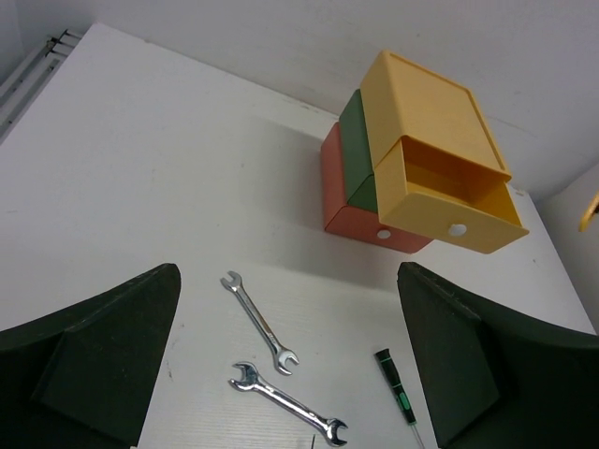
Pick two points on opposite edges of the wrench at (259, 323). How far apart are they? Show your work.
Real size ≈ 12.3 cm
Endpoints: (229, 280), (285, 361)
Size in pixels = sqrt((285 - 229)^2 + (361 - 280)^2) = 98 px
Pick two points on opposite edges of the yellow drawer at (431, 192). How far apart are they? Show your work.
Real size ≈ 18.8 cm
Endpoints: (374, 173), (521, 222)
Size in pixels = sqrt((521 - 374)^2 + (222 - 173)^2) = 155 px
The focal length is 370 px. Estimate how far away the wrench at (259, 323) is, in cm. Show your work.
Depth = focal length * real size / size in pixels = 370 * 12.3 / 98 = 46.4 cm
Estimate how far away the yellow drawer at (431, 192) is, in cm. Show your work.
Depth = focal length * real size / size in pixels = 370 * 18.8 / 155 = 44.9 cm
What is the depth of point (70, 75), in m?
0.562
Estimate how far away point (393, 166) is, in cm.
44.0
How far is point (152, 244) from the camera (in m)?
0.461
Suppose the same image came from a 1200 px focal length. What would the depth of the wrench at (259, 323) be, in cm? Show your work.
Depth = focal length * real size / size in pixels = 1200 * 12.3 / 98 = 150.6 cm
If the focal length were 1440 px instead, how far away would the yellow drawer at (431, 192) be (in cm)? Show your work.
Depth = focal length * real size / size in pixels = 1440 * 18.8 / 155 = 174.7 cm
